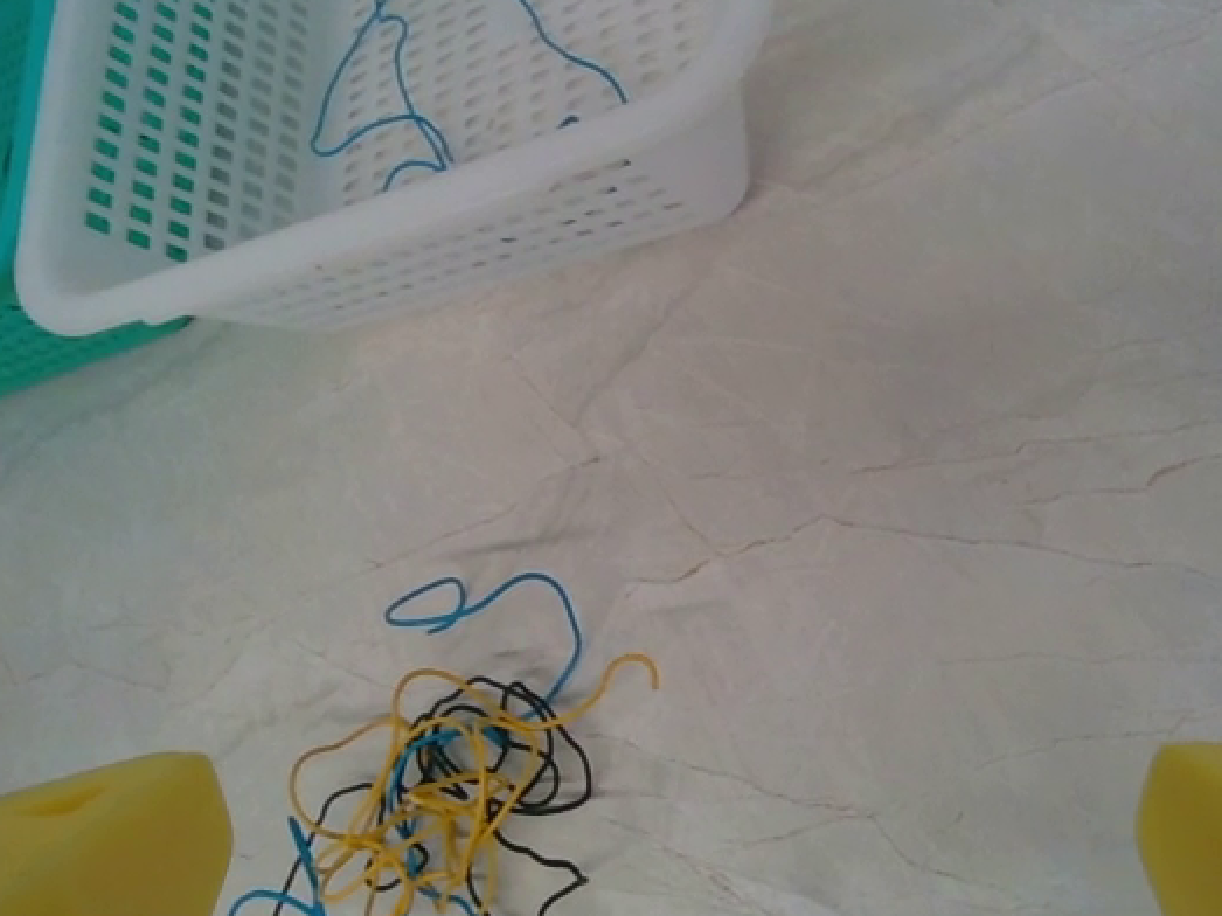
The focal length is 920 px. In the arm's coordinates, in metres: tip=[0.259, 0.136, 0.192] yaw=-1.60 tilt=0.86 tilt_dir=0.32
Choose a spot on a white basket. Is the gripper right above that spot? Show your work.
White basket: pixel (216, 3)
Going straight down, the gripper lands at: (923, 778)
Offset right in the picture ≈ -0.257 m
Offset up in the picture ≈ 0.315 m
Picture right, in the arm's axes = (cos(yaw), sin(yaw)) = (cos(-1.60), sin(-1.60)) = (-0.029, -1.000)
Picture up, in the arm's axes = (-sin(yaw), cos(yaw)) = (1.000, -0.029)
Move = offset right × picture right + offset up × picture up = -0.257 × (-0.029, -1.000) + 0.315 × (1.000, -0.029) = (0.322, 0.248) m
New position = tip + move = (0.259, 0.136) + (0.322, 0.248) = (0.581, 0.384) m
Length of the move = √(0.322² + 0.248²) = 0.406 m
Lined up (within 0.02 m)? 0.406 ≥ 0.02, so no
